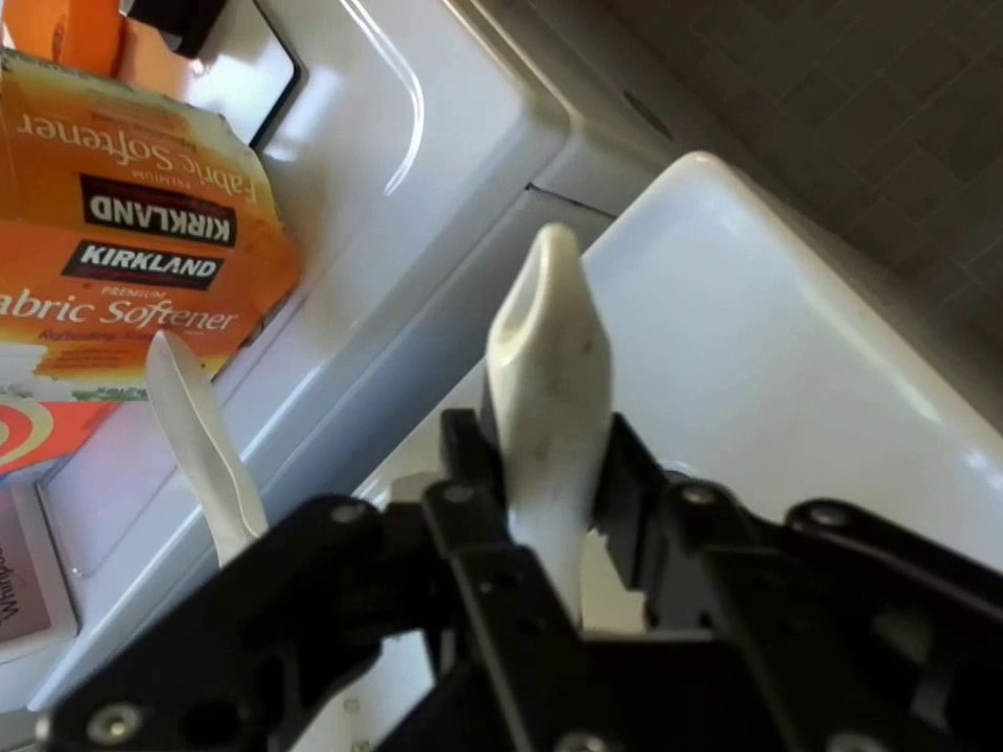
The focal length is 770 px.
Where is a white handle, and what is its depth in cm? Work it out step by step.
Location: (550, 361)
Edges: (496, 425), (610, 423)
Size in pixels = √((610 − 496)² + (425 − 423)²) = 114 px
Actual size ≈ 2.2 cm
Depth = focal length × actual size ÷ size in pixels = 770 × 2.2 ÷ 114 = 14.9 cm
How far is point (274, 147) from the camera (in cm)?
45.8
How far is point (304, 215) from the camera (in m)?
0.438
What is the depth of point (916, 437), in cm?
23.8
